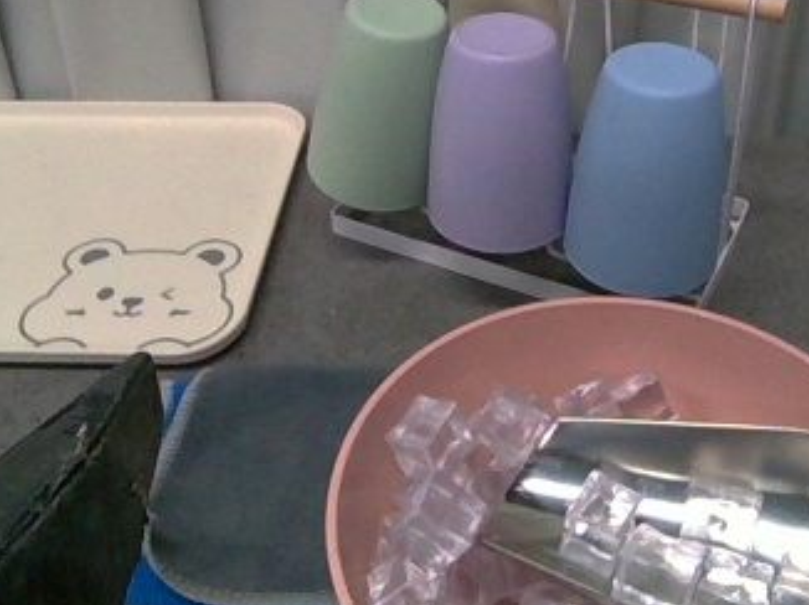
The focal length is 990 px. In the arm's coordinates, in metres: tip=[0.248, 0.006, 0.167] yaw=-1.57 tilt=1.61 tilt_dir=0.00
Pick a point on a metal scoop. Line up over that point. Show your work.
Metal scoop: at (740, 531)
Spot straight below the gripper: below the image
Gap right in the image ≈ 0.074 m
Gap up in the image ≈ 0.145 m
Image right, in the arm's axes = (cos(yaw), sin(yaw)) = (cos(-1.57), sin(-1.57)) = (0.001, -1.000)
Image up, in the arm's axes = (-sin(yaw), cos(yaw)) = (1.000, 0.001)
Move = gap right × image right + gap up × image up = 0.074 × (0.001, -1.000) + 0.145 × (1.000, 0.001) = (0.145, -0.074) m
New position = tip + move = (0.248, 0.006) + (0.145, -0.074) = (0.393, -0.068) m
Distance to move = √(0.145² + (-0.074)²) = 0.163 m
Lined up already (within 0.02 m)? 0.163 ≥ 0.02, so no
